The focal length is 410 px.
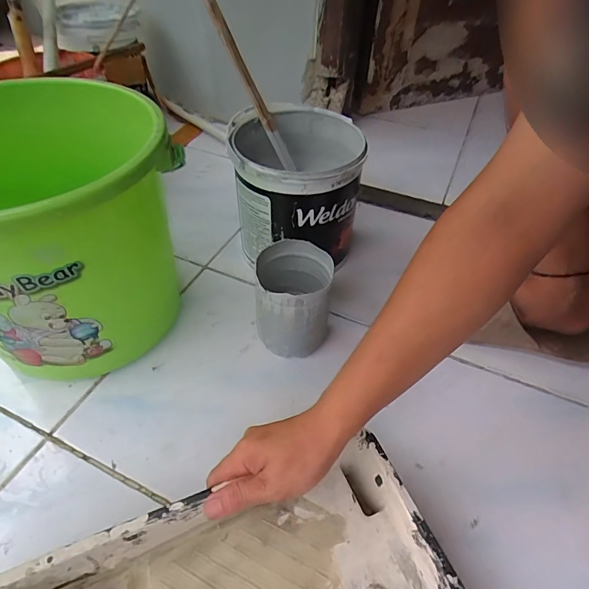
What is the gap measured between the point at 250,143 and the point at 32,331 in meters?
0.39

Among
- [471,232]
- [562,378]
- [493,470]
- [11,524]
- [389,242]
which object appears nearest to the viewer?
[471,232]

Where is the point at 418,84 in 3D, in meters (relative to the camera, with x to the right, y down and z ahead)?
(0.319, -0.539, 1.039)

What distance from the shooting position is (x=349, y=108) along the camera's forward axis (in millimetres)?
985

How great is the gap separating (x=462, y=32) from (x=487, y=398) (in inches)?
37.67

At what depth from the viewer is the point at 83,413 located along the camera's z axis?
0.46 metres

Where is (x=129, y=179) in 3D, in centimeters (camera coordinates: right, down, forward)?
(-13.9, -9.7, 34.2)

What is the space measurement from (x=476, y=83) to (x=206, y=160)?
80.1 centimetres

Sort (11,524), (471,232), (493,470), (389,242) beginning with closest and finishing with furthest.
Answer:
1. (471,232)
2. (11,524)
3. (493,470)
4. (389,242)

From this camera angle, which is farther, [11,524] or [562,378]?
[562,378]

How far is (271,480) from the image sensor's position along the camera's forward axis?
0.32 metres

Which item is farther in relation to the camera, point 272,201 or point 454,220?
point 272,201

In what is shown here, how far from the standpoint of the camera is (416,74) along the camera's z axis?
40.00 inches

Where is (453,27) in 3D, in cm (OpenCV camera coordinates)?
(39.1, -65.4, 99.5)

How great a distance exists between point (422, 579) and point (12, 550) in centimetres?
36.1

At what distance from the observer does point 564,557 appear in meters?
0.38

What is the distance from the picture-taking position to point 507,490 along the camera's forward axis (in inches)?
16.42

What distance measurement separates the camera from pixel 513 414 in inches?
18.73

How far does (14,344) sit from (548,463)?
0.57m

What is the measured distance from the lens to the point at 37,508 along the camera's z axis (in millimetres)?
392

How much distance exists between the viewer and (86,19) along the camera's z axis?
37.51 inches

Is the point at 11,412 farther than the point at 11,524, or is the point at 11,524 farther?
the point at 11,412

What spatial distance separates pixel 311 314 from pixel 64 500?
307 mm
